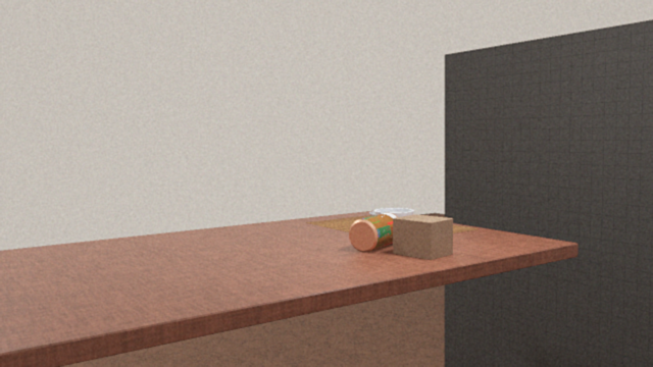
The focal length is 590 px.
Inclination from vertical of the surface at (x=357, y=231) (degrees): 0
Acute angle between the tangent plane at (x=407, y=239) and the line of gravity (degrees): 0
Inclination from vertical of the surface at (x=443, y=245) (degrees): 0
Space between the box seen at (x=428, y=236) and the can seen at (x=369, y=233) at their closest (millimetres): 26
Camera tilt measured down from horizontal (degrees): 5
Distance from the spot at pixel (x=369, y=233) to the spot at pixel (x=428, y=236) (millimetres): 123
